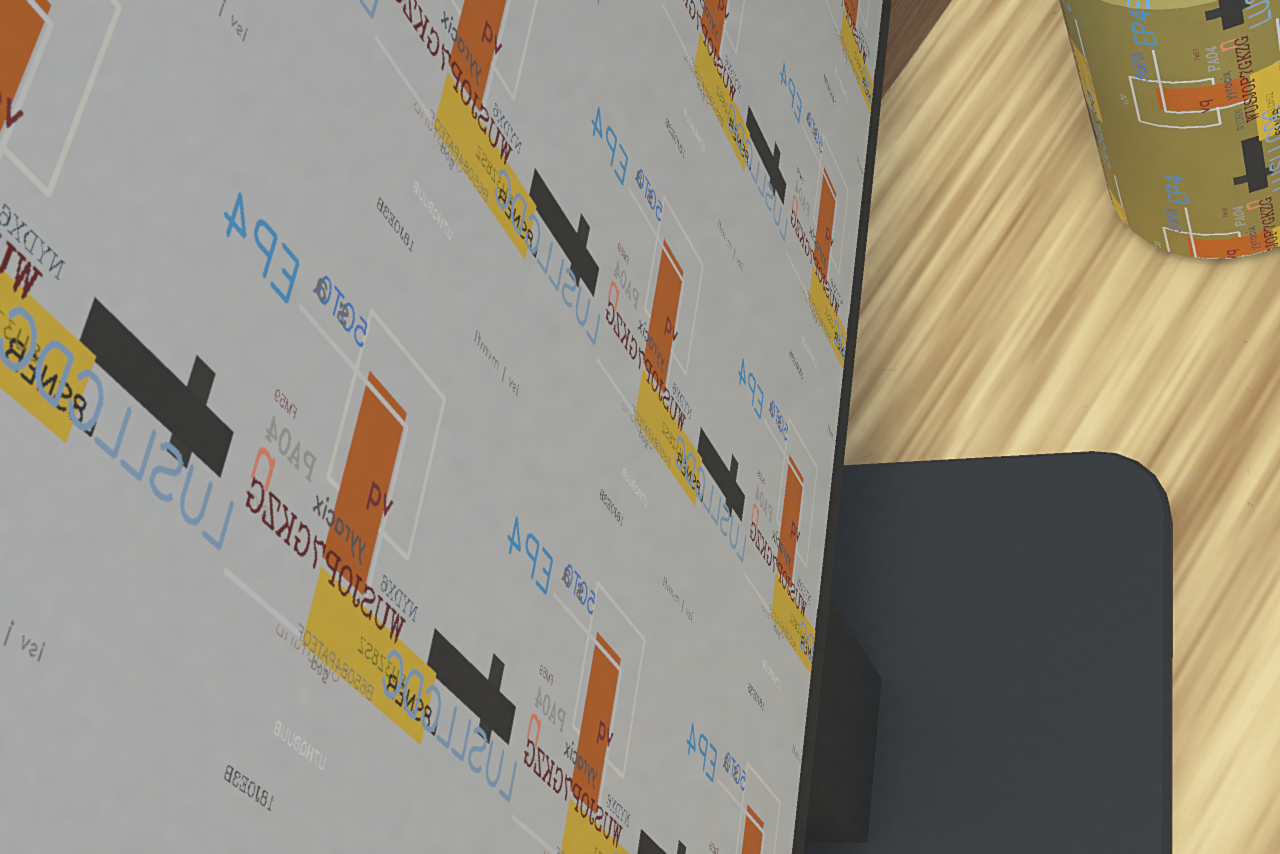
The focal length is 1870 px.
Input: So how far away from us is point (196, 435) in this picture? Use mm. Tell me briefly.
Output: About 253 mm from the camera.
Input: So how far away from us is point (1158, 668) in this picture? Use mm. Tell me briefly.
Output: About 574 mm from the camera.
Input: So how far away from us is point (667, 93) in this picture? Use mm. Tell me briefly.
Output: About 428 mm from the camera.
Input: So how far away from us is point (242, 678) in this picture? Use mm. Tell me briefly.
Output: About 259 mm from the camera.
